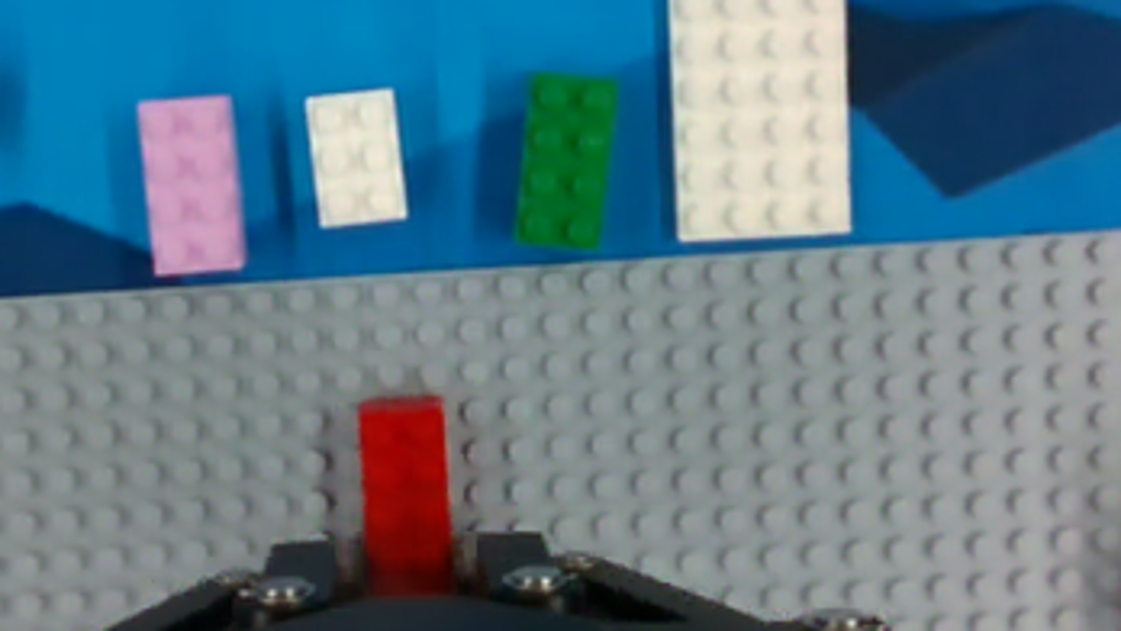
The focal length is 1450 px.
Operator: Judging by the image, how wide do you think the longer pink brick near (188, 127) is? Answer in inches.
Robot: Approximately 0.7 inches
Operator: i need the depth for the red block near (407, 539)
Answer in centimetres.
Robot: Approximately 26.0 centimetres
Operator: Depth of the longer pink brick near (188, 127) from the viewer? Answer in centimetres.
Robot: Approximately 26.6 centimetres
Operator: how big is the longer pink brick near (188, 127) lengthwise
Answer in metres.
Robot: Approximately 0.032 metres
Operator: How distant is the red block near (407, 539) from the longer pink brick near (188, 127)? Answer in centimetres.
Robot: Approximately 8.4 centimetres
